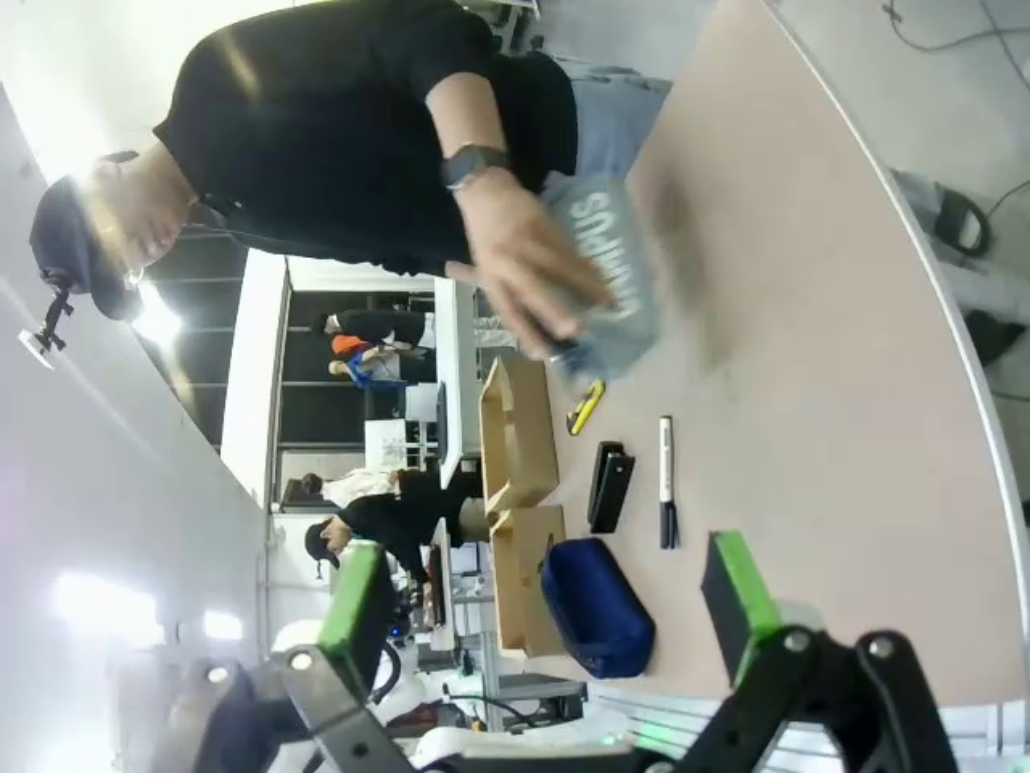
Along the camera's viewing axis, the pencil case is 0.670 m out.
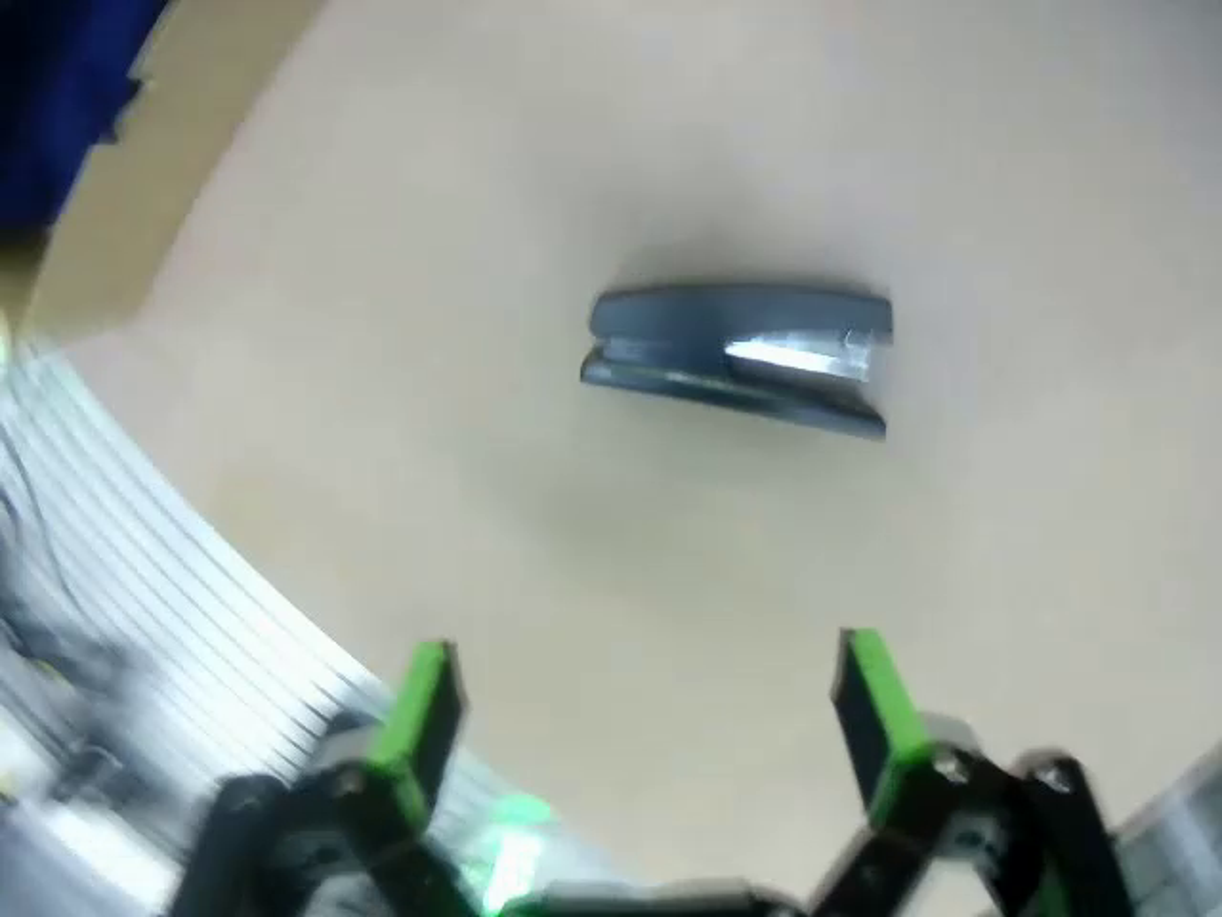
Along the camera's viewing axis, the stapler is 0.252 m out.
